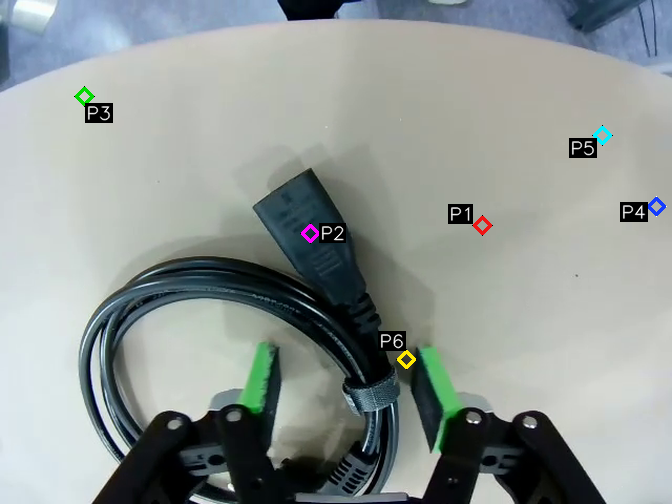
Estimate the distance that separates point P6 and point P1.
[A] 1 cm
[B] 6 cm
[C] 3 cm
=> [B]
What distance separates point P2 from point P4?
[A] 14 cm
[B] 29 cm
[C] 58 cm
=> [A]
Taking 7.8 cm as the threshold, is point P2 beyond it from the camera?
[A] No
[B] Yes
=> [B]
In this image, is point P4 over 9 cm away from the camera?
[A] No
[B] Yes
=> [B]
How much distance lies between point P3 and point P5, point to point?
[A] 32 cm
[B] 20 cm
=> [B]
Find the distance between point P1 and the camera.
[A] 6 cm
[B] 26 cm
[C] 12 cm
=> [C]
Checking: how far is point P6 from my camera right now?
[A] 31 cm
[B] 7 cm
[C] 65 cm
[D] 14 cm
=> [D]
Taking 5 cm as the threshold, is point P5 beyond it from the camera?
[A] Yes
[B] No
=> [A]
